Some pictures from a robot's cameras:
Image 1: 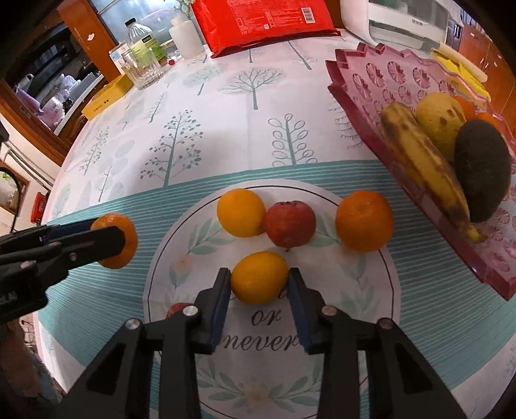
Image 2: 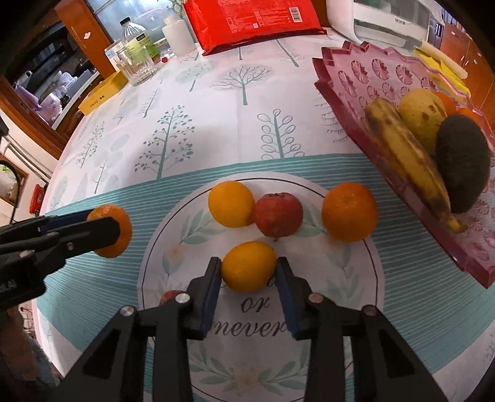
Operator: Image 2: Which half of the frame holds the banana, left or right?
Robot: Right.
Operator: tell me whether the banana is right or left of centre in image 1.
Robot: Right.
